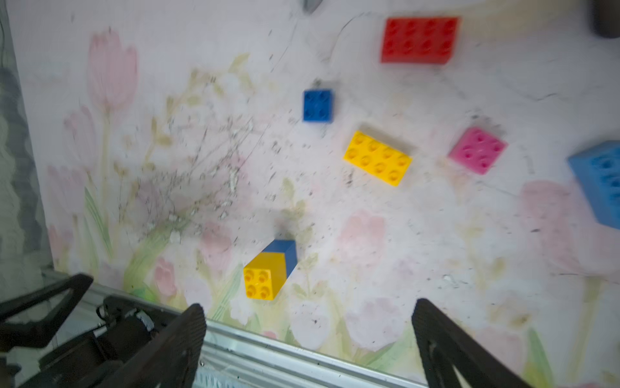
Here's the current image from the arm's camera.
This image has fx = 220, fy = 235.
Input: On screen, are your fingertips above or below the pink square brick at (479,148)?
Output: below
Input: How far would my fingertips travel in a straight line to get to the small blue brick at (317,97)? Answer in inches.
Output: 8.0
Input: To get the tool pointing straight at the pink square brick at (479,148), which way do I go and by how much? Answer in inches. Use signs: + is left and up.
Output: (-6.2, 1.2)
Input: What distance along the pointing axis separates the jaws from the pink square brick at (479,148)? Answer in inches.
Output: 5.3
